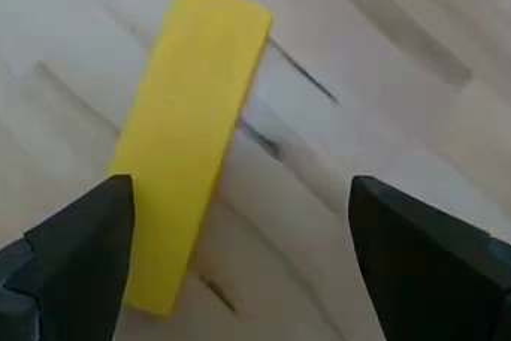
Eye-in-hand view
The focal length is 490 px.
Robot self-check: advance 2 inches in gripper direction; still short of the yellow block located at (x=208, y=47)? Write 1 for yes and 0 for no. 0
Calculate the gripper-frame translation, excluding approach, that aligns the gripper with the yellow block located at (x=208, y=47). Correction is 0.3 inches left and 1.1 inches up.
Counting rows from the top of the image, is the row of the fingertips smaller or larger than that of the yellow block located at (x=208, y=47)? The row number is larger for the fingertips.
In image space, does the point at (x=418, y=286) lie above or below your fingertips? In the frame, the point at (x=418, y=286) is below the fingertips.
